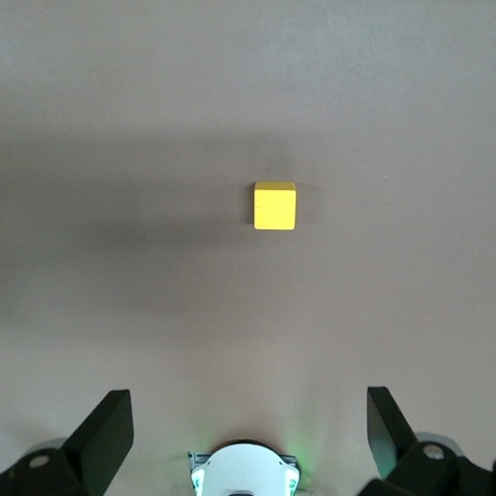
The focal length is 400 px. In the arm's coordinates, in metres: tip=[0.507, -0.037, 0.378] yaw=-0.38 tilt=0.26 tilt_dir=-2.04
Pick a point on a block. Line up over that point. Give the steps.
Block: at (275, 205)
Spot straight below the gripper: (270, 197)
Error right in the image ≈ 0.007 m
Error up in the image ≈ -0.009 m
Image right, in the arm's axes = (cos(yaw), sin(yaw)) = (cos(-0.38), sin(-0.38)) = (0.929, -0.371)
Image up, in the arm's axes = (-sin(yaw), cos(yaw)) = (0.371, 0.929)
Move = error right * image right + error up * image up = 0.007 * (0.929, -0.371) + (-0.009) * (0.371, 0.929) = (0.003, -0.011) m
Goal = tip + move = (0.507, -0.037) + (0.003, -0.011) = (0.510, -0.048) m
Length of the move = sqrt(0.003^2 + (-0.011)^2) = 0.011 m
Lined up to begin with (within 0.02 m)? 0.011 < 0.02, so yes
